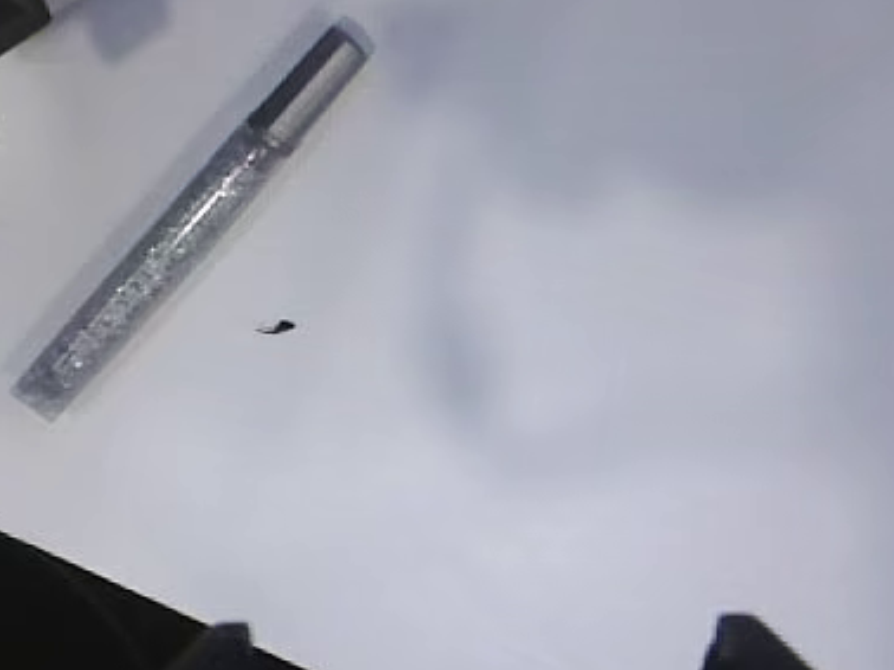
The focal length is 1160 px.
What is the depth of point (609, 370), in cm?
30.2
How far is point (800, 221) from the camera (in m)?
0.290
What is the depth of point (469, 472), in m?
0.312
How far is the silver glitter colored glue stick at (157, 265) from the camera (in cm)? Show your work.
Real size ≈ 12.8 cm
Edge pixels: (33, 407), (355, 41)
Apparent size = √((355 - 33)² + (407 - 41)²) = 487 px
Depth = focal length × real size / apparent size = 1160 × 12.8 / 487 = 30.5 cm
